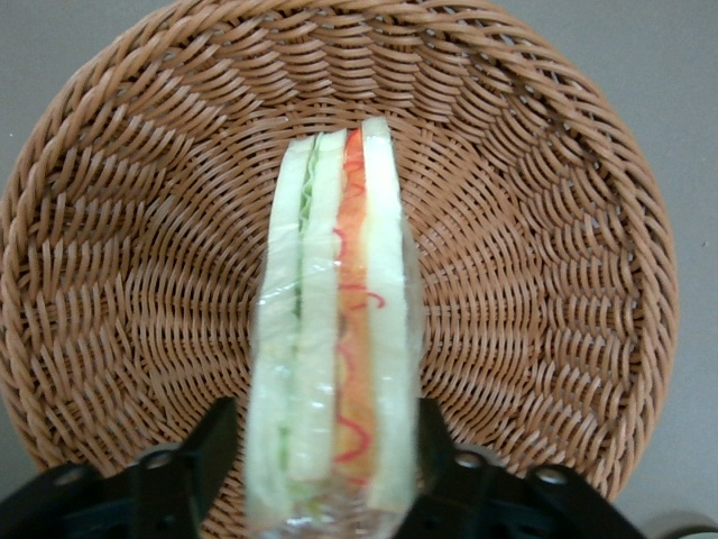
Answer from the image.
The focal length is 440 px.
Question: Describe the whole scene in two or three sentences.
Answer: A sandwich in clear wrapping, with green and orange-red fillings, is between two black gripper fingers. Behind it is a round brown woven basket on a plain grey surface.

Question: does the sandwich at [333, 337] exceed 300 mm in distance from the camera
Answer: no

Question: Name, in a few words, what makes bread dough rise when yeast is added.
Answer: Carbon dioxide gas from the yeast

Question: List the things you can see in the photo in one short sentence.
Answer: A wrapped sandwich, a round woven basket, black gripper fingers and a grey surface are in view.

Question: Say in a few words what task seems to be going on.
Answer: Picking or placing a wrapped sandwich

